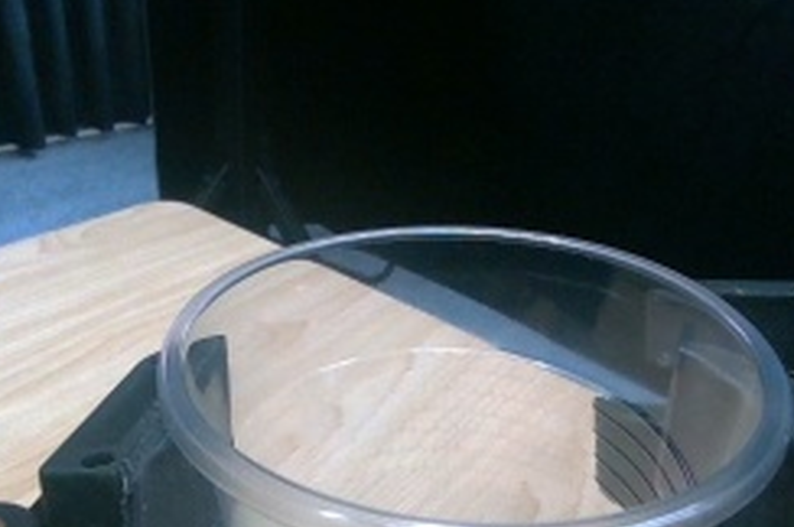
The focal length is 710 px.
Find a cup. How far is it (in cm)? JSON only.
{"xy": [483, 424], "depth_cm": 14.3}
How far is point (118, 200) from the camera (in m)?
1.892
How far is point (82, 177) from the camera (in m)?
1.990
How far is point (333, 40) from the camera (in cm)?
137.2
